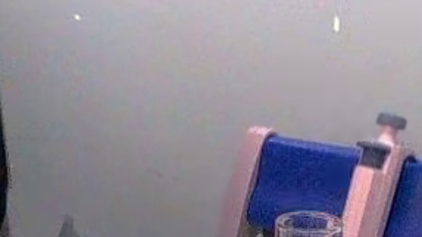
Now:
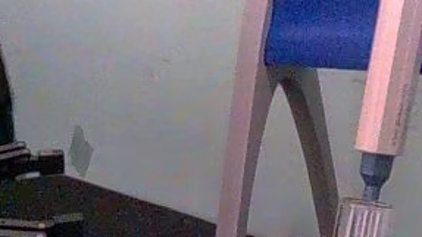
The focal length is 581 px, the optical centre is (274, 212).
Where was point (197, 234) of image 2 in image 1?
out of view
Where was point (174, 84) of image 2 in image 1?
[164, 197]
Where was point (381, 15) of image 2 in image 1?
[346, 211]
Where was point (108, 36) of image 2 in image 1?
[107, 143]
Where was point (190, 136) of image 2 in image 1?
out of view
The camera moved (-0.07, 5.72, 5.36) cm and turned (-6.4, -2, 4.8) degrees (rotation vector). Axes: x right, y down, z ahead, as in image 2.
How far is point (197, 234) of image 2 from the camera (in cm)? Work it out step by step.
Same point in image 1: out of view, so can't triangulate
Estimated depth ≈ 64.1 cm
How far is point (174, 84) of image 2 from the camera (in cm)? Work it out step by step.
Same point in image 1: (164, 197)
Lens distortion: small
Corrected for the turn = (164, 197) rotated by (6.4, 2, -4.8) degrees = (180, 140)
Parallax in y = 140 - 84 = 56 px
Pixels from centre = 140 - 212 = -72 px
Depth = (focal length · move down - pixels from centre · move ahead) / parallax = (581 · 5.72 - (-72) · 5.36) / 56 = (3323.32 - (-385.92)) / 56 = 3709.24 / 56 = 66.2 cm
